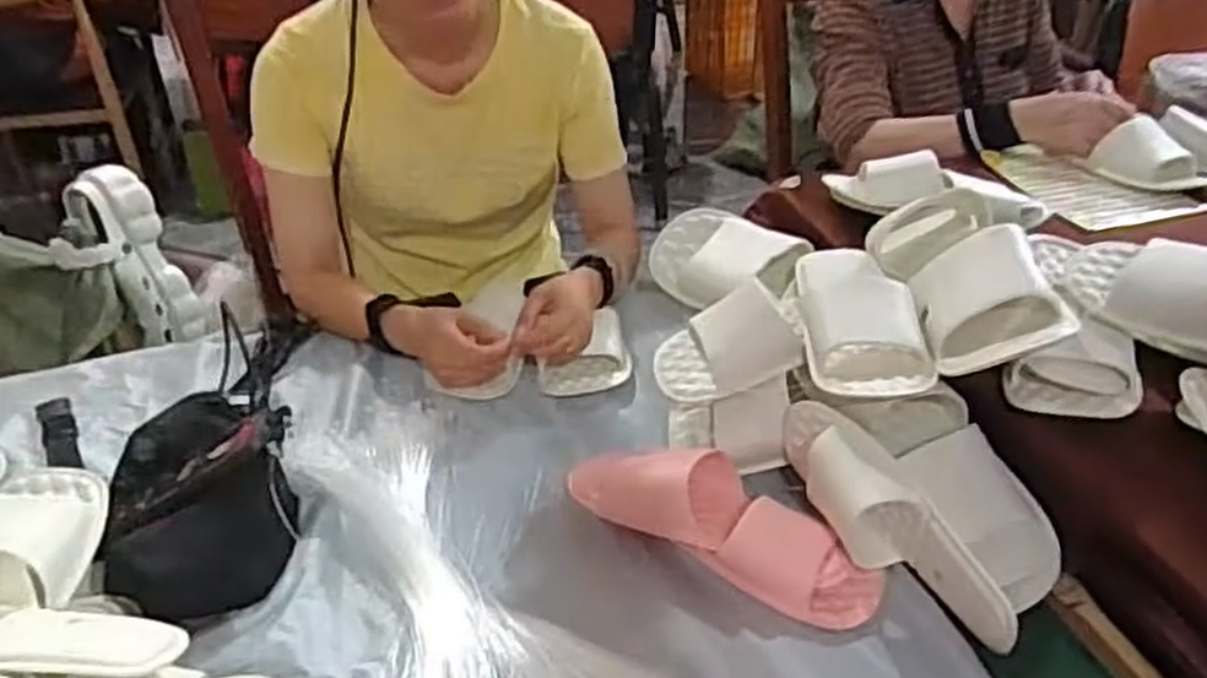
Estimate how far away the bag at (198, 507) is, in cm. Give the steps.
Endpoints: (198, 392), (198, 623)
Actual size: about 18.9 cm
Apparent size = 623 - 392 = 231 px
Focal length: about 960 px
Distance from the camera = focal length * actual size / apparent size = 960 * 18.9 / 231 = 78.5 cm
